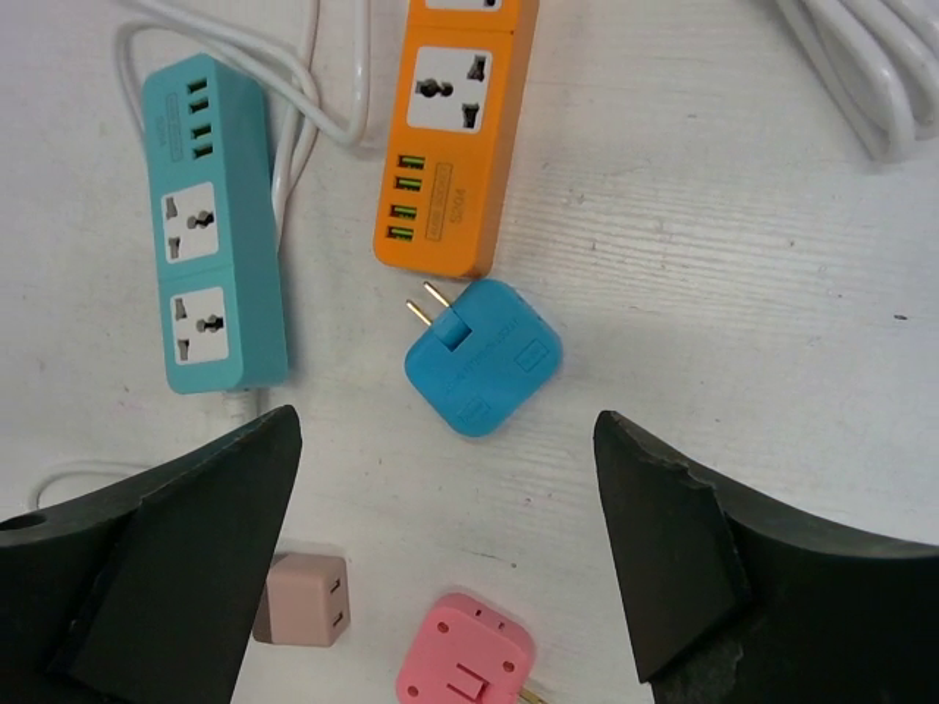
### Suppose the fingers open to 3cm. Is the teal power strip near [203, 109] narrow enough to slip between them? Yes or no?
No

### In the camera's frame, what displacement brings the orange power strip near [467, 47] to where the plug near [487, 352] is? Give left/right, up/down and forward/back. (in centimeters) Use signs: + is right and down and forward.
(0.9, 12.8, 2.3)

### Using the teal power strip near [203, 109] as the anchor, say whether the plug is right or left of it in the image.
right

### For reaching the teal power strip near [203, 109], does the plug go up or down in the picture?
up

